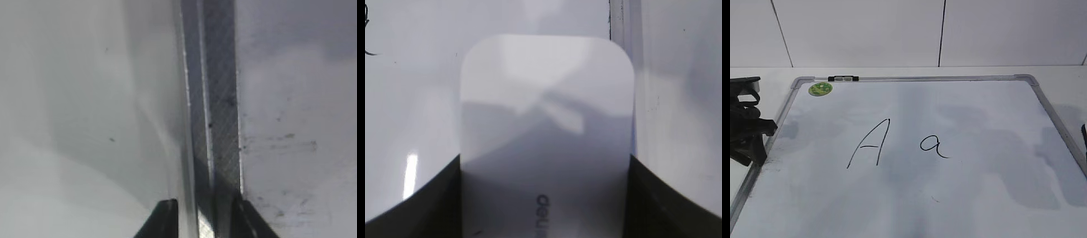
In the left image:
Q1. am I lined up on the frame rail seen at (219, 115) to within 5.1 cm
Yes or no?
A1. yes

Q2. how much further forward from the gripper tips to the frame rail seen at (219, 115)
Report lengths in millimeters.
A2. 8

